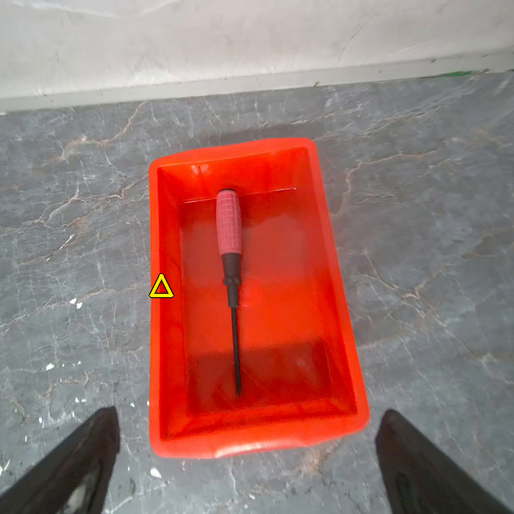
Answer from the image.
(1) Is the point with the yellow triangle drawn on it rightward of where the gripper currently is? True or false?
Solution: False
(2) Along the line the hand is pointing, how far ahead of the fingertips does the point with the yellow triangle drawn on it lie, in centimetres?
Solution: 11.1 centimetres more.
